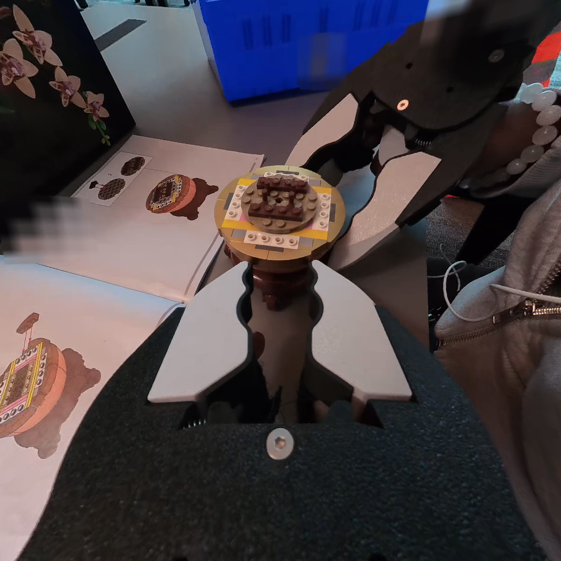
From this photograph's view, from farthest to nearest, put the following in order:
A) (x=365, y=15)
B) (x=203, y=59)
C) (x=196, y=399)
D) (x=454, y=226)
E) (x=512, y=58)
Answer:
(x=454, y=226) > (x=203, y=59) > (x=365, y=15) > (x=512, y=58) > (x=196, y=399)

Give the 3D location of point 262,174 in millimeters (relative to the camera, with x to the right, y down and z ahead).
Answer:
(-13, -74, 166)

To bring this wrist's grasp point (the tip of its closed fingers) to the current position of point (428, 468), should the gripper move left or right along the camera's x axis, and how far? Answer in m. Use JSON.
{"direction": "right", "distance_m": 0.029}

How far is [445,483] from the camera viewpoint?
0.044m

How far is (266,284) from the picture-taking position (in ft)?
0.524

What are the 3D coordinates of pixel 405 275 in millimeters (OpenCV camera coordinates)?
(105, -5, 197)

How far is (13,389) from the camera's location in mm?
156

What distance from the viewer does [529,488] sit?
12.7 cm

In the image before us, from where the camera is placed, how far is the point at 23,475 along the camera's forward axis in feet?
0.442

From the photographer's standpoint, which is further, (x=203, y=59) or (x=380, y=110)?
(x=203, y=59)

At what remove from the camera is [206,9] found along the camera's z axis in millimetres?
244

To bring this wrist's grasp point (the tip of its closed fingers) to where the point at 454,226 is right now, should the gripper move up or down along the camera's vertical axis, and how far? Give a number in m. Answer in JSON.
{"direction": "up", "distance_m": 0.250}

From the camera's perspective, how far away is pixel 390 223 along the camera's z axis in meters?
0.142

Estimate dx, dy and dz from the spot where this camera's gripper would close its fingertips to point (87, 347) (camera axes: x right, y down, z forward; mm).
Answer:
(-136, 56, 22)

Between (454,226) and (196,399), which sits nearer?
(196,399)

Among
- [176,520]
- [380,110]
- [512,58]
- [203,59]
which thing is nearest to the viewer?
[176,520]

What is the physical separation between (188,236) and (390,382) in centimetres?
20.5

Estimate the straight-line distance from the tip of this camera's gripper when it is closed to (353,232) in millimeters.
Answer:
53

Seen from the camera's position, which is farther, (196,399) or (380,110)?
(380,110)

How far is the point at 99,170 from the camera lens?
0.881 feet

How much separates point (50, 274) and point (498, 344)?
34.6 cm

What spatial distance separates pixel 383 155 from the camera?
0.541ft

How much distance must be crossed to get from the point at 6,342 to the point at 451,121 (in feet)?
1.042

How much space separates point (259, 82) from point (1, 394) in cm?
40.6

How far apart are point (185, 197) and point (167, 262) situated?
0.082 metres

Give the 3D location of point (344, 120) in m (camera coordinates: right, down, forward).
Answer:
(0.044, -0.109, 0.161)

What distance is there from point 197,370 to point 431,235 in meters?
1.274
